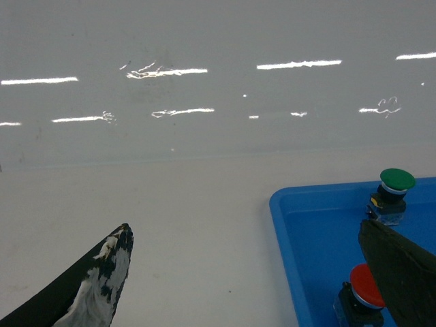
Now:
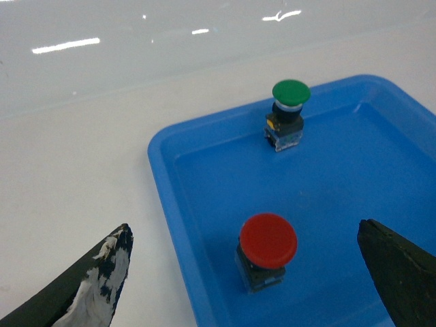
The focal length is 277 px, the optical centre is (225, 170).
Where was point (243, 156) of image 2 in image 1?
[345, 224]
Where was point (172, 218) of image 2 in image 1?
[286, 256]
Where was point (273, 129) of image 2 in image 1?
[376, 206]
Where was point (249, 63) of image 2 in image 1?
[354, 150]
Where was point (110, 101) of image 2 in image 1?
[237, 162]
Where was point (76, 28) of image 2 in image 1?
[228, 109]
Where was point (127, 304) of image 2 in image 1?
[240, 316]
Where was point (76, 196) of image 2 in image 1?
[208, 226]
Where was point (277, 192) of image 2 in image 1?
hidden
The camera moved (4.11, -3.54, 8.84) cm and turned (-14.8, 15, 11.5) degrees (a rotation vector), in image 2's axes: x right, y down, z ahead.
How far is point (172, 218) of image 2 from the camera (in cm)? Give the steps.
In image 1: (286, 256)
Lens distortion: small
With the camera's turn undone = (286, 256) rotated by (14.8, -15, -11.5) degrees = (220, 175)
Disparity in x = 220 − 172 = 48 px
Pixels from centre = 220 − 225 = -5 px
Depth = (focal length × move right − pixels from centre × move ahead) ÷ disparity = (277 × 4.11 − (-5) × 8.84) ÷ 48 = (1138.47 − (-44.2)) ÷ 48 = 1182.67 ÷ 48 = 24.6 cm
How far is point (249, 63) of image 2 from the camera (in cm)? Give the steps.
In image 1: (354, 150)
Lens distortion: small
With the camera's turn undone = (354, 150) rotated by (14.8, -15, -11.5) degrees = (266, 61)
Disparity in x = 266 − 249 = 17 px
Pixels from centre = 266 − 225 = 41 px
Depth = (focal length × move right − pixels from centre × move ahead) ÷ disparity = (277 × 4.11 − 41 × 8.84) ÷ 17 = (1138.47 − 362.44) ÷ 17 = 776.03 ÷ 17 = 45.6 cm
